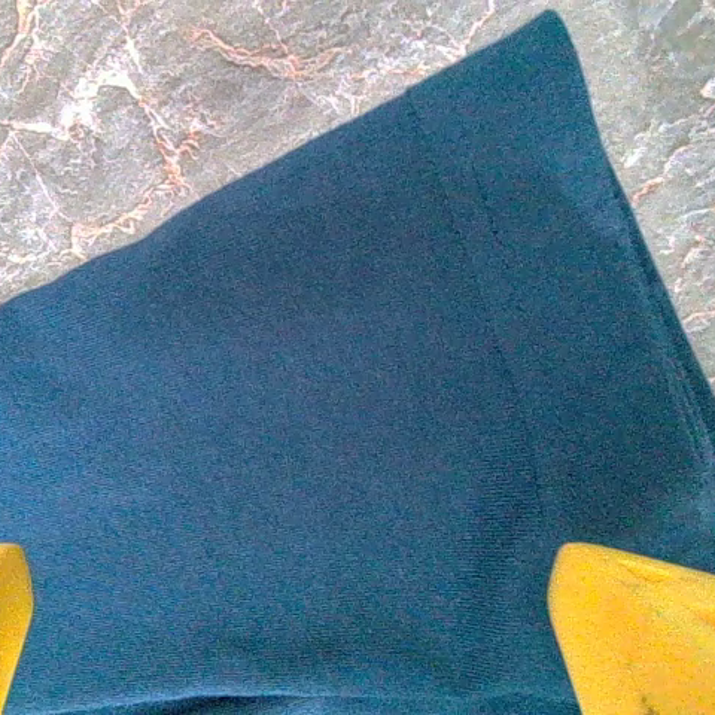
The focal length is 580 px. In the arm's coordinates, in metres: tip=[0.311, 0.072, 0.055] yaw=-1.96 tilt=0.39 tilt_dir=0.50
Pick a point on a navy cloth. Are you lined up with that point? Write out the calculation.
Navy cloth: at (292, 446)
Where the gripper would land: (342, 475)
Error right in the image ≈ -0.012 m
Error up in the image ≈ 0.005 m
Image right, in the arm's axes = (cos(yaw), sin(yaw)) = (cos(-1.96), sin(-1.96)) = (-0.379, -0.925)
Image up, in the arm's axes = (-sin(yaw), cos(yaw)) = (0.925, -0.379)
Move = error right · image right + error up · image up = -0.012 · (-0.379, -0.925) + 0.005 · (0.925, -0.379) = (0.009, 0.009) m
Goal = tip + move = (0.311, 0.072) + (0.009, 0.009) = (0.320, 0.081) m
Length of the move = √(0.009² + 0.009²) = 0.013 m
Lined up (within 0.02 m)? 0.013 < 0.02, so yes
